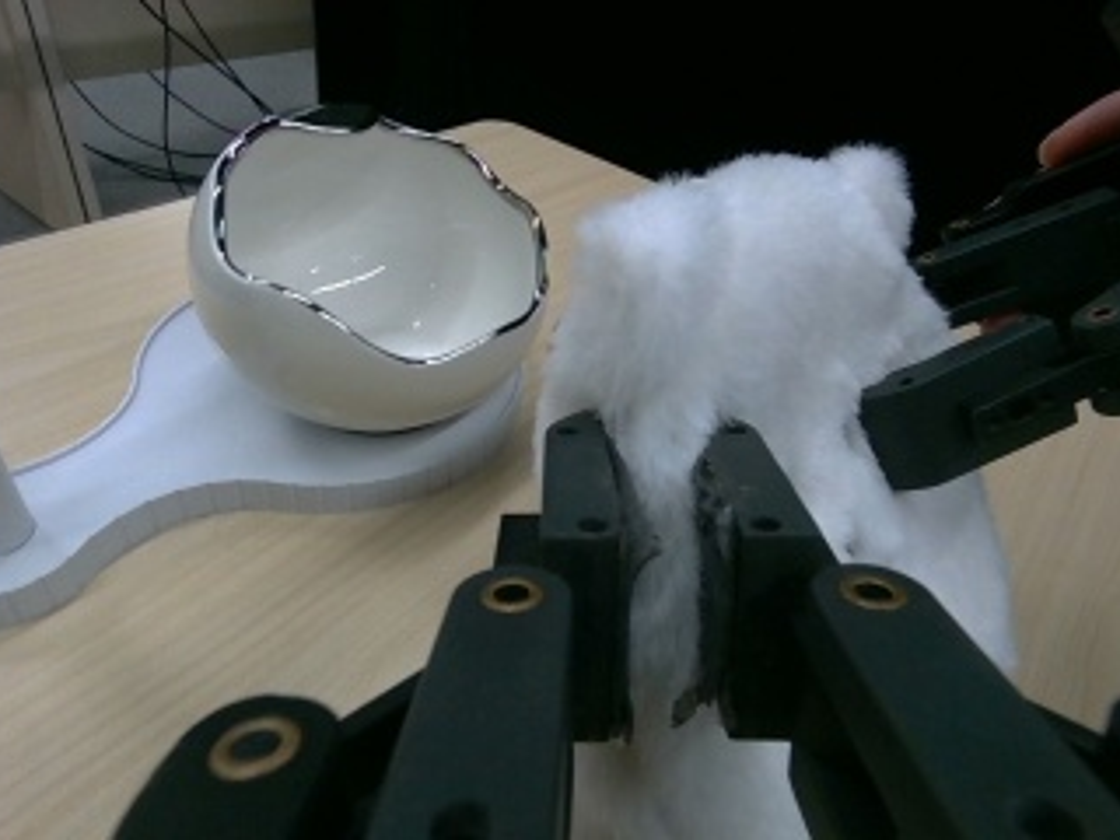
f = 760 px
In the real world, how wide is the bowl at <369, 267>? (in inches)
4.8 in
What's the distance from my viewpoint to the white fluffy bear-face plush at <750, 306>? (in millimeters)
122 mm
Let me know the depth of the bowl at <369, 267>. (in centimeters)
33.2 cm
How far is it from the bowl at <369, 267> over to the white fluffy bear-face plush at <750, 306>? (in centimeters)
24.7 cm
